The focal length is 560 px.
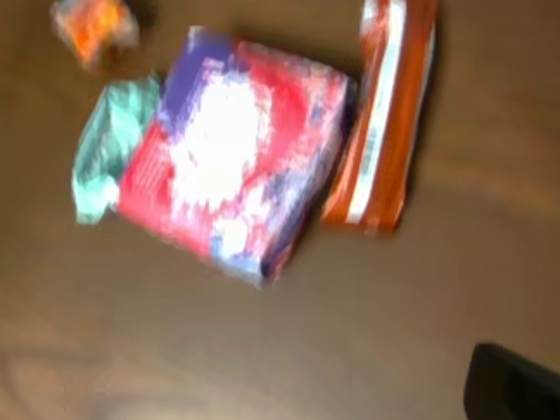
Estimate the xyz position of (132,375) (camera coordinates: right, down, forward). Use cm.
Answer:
(-10.8, 12.1, 39.9)

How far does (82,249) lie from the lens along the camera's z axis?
1.398 ft

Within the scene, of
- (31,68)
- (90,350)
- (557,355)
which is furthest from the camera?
(31,68)

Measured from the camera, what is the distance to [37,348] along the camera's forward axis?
1.380ft

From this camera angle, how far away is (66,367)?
412 millimetres

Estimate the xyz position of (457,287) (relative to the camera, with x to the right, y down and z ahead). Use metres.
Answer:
(0.103, 0.046, 0.363)

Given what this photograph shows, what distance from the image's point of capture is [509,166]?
0.368 m

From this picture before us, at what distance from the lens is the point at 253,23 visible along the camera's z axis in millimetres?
424

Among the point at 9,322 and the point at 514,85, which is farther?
the point at 9,322

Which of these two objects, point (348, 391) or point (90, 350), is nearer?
point (348, 391)

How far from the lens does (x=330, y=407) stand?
0.366 m

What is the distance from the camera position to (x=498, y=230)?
0.363 metres

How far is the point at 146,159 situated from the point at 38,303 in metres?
0.166

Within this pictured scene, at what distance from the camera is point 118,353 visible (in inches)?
15.91

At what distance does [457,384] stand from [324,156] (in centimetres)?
15.3

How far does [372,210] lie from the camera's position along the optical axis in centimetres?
35.7

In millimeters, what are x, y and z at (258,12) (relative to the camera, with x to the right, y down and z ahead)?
(-17, -148, 424)

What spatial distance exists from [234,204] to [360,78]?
5.12 inches

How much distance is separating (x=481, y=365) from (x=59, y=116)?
1.405 feet

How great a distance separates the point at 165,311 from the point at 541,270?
0.779ft

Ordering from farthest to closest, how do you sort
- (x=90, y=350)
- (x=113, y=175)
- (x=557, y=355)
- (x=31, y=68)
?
(x=31, y=68) > (x=90, y=350) > (x=113, y=175) > (x=557, y=355)

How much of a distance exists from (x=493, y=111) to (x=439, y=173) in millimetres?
49
